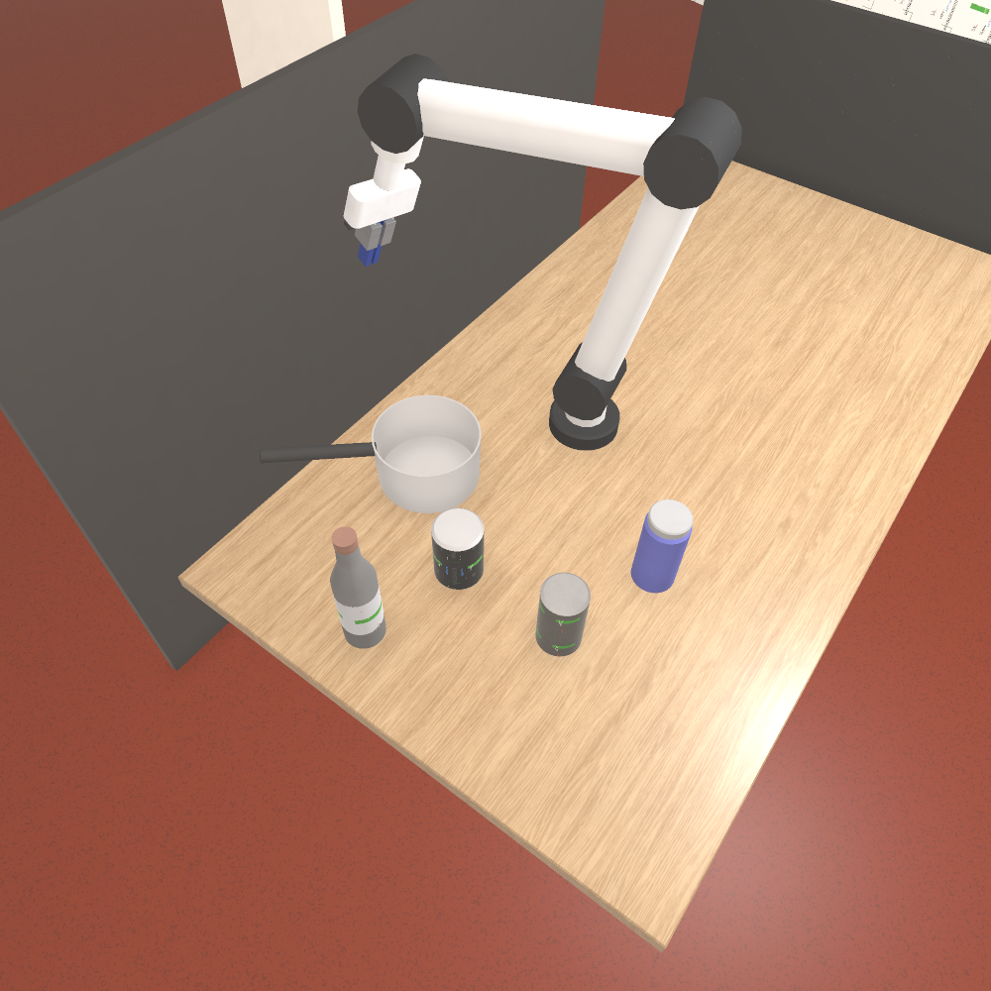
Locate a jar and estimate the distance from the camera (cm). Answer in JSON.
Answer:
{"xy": [661, 545], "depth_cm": 110.6}

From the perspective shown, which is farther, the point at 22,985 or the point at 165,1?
the point at 165,1

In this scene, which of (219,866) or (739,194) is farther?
(739,194)

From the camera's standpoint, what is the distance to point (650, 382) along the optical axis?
1.480 meters

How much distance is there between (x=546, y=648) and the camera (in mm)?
1130

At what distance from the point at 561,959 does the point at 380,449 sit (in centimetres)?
96.8

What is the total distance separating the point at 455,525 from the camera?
3.742 ft

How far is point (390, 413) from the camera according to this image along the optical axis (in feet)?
4.290

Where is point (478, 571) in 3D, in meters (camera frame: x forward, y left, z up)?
(1.186, 0.025, -0.110)

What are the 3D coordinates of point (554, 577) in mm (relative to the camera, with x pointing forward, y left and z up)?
(1077, -78, -108)

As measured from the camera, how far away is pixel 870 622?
6.221 feet

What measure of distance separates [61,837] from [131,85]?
3068mm

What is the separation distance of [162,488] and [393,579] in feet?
1.769

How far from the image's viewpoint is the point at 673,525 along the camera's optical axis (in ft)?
3.591

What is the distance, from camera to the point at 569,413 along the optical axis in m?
1.330

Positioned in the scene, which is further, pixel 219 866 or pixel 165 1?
pixel 165 1

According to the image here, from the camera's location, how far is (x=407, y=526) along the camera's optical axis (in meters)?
1.273

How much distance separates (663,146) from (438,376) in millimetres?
647
